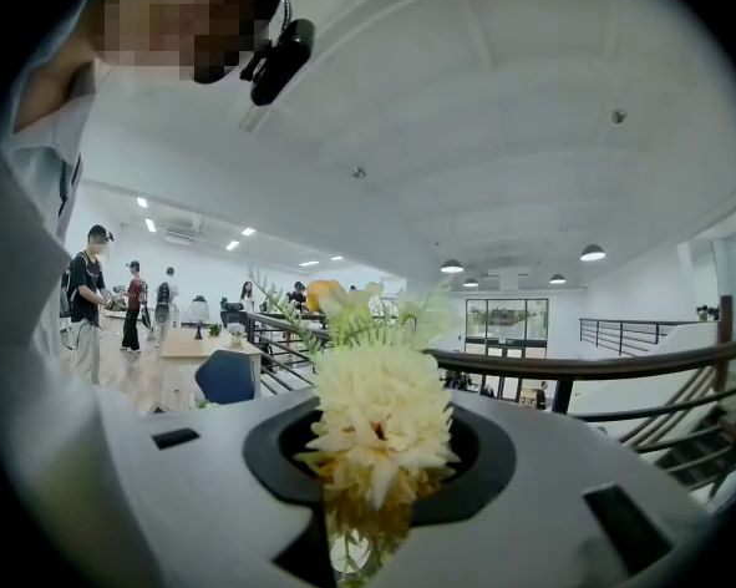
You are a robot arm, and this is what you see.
Let me know the depth of the spot at (485, 187).
[A] 1.52 m [B] 2.82 m
Answer: B
what depth is the spot at (273, 270) at
[A] 1.70 m [B] 3.34 m [C] 6.57 m
Answer: C
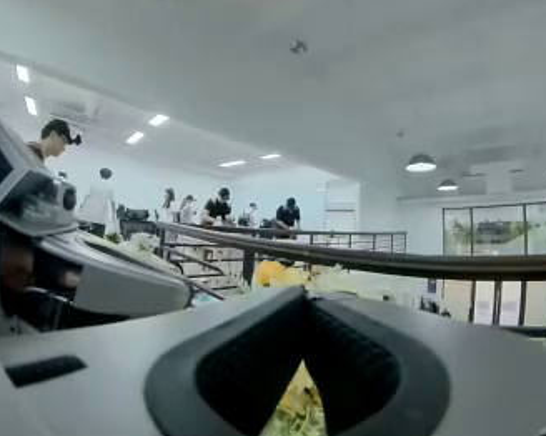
Let me know the depth of the spot at (99, 55).
[A] 9.20 m [B] 19.83 m [C] 1.98 m [D] 4.27 m
Answer: C
what depth is the spot at (170, 94) at
[A] 2.58 m [B] 1.28 m [C] 5.19 m
Answer: A
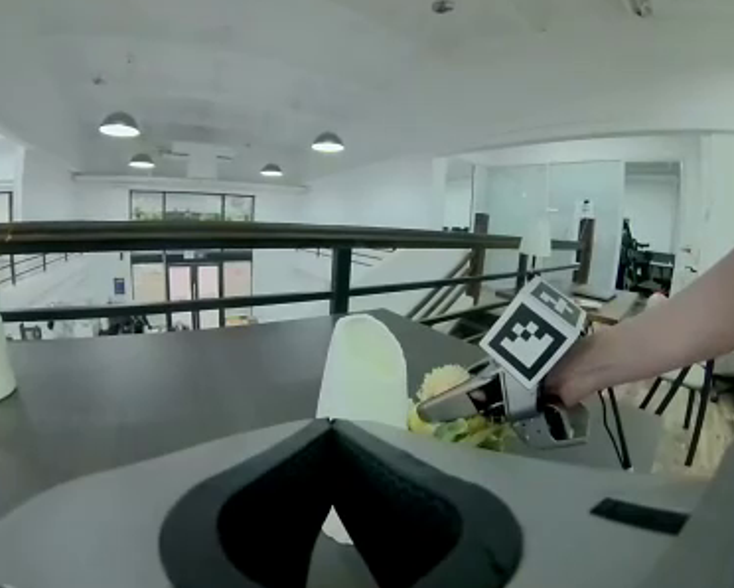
Let me know the depth of the spot at (79, 93).
[A] 1.38 m [B] 2.76 m [C] 0.35 m [D] 0.69 m
Answer: B
what depth is the spot at (223, 52) at
[A] 4.54 m [B] 6.85 m [C] 10.34 m [D] 3.00 m
Answer: D
